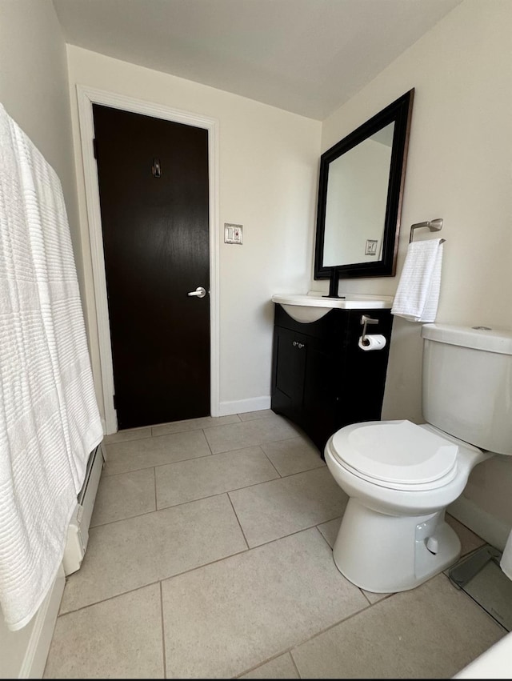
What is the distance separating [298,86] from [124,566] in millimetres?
2407

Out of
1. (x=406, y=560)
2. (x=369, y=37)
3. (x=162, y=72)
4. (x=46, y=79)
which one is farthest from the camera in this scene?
(x=162, y=72)

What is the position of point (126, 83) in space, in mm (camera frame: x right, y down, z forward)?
(-693, -1378, 1480)

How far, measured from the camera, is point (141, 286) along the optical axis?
1678mm

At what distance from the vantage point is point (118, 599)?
779mm

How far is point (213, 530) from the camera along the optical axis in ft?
3.54

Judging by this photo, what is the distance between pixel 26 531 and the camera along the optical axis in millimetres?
465

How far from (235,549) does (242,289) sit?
4.73 feet

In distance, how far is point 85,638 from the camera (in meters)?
0.40

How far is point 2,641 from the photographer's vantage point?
48 centimetres

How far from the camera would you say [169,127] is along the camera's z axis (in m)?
1.59

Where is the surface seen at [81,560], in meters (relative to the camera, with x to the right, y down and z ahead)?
(-0.57, 0.72, 0.91)

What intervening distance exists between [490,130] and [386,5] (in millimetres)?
688

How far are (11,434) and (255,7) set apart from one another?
175 cm

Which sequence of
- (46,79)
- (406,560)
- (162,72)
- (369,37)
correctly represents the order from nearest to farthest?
(406,560), (46,79), (369,37), (162,72)

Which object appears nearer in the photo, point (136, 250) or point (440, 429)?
point (440, 429)

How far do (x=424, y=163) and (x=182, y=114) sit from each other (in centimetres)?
134

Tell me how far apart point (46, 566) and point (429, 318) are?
1.44 m

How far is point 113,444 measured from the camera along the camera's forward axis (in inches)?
64.9

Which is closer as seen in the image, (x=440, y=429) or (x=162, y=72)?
(x=440, y=429)

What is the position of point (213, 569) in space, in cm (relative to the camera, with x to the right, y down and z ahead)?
(-14, 77, 92)

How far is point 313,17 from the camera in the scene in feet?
3.89

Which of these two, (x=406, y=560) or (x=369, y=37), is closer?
(x=406, y=560)
